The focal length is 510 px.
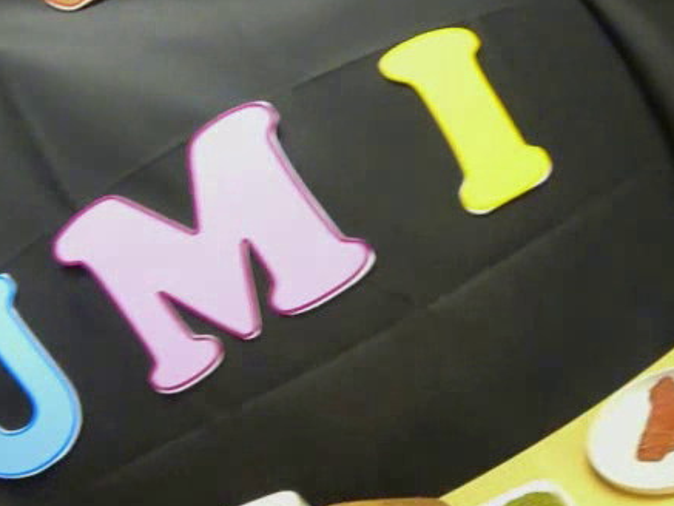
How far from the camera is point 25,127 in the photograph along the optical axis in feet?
2.008

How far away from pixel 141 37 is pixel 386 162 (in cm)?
42.5

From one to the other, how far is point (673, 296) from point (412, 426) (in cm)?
55.9

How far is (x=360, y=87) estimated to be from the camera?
0.685m

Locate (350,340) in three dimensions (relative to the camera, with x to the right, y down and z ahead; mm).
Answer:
(20, 138, 684)

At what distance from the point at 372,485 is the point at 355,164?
549 mm

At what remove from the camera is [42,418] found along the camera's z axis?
643mm

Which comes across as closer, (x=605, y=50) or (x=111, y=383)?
(x=111, y=383)

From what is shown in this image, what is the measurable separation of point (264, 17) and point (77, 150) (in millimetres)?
350

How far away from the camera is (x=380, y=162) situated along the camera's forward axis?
68.9 cm

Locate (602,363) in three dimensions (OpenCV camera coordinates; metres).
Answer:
(0.458, 0.198, 0.740)

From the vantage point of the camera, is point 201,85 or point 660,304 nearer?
point 201,85

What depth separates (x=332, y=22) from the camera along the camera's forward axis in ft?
2.225

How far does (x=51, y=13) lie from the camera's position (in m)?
0.612

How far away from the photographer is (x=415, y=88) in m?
0.698

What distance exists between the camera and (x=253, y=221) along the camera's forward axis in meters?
0.658

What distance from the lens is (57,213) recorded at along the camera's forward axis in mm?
627

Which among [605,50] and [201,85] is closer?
[201,85]

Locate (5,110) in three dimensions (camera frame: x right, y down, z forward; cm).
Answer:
(-49.8, -27.1, 60.5)

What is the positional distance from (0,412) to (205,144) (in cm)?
59.4

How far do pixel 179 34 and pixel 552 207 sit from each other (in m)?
0.638
